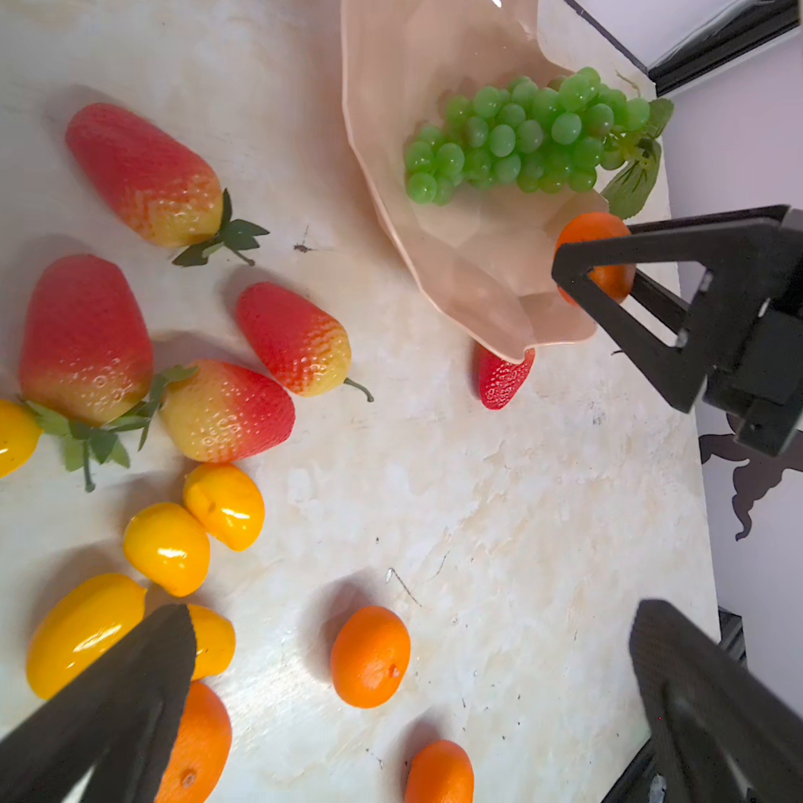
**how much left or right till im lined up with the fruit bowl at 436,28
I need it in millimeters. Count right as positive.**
20

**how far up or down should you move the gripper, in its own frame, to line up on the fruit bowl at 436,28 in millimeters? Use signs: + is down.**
-136

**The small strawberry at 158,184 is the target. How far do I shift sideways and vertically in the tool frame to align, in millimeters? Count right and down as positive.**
[-95, -67]

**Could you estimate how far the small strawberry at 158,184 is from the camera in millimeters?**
179

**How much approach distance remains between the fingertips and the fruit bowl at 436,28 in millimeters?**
300

